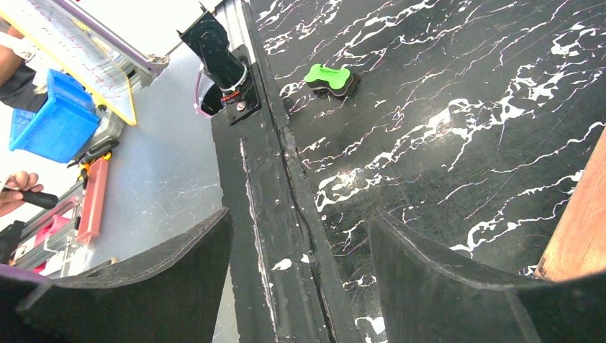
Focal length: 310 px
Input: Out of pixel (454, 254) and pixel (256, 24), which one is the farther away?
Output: pixel (256, 24)
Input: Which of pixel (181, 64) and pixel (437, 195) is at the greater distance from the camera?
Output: pixel (181, 64)
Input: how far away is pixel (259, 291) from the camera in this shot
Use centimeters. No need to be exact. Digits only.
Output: 39
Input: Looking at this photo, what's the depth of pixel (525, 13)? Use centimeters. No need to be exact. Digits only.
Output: 36
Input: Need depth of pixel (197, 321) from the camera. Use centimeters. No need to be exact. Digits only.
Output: 10
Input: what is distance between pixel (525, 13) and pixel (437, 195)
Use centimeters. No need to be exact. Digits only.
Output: 24
